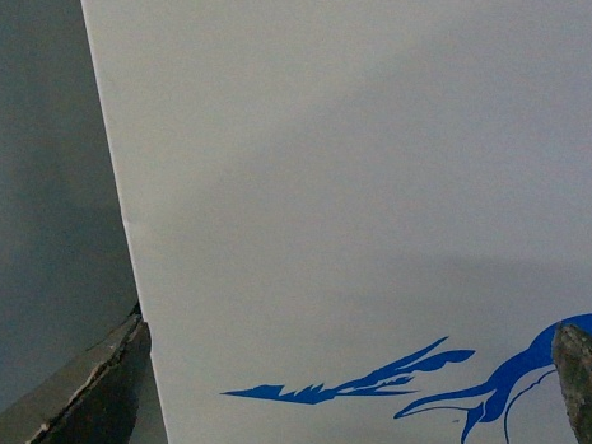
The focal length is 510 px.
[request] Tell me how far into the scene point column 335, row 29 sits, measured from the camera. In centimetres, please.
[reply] 15.9 cm
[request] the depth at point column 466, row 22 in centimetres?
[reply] 15.4 cm
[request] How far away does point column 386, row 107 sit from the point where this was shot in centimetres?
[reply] 16.8 cm
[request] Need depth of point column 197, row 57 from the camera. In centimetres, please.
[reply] 16.9 cm
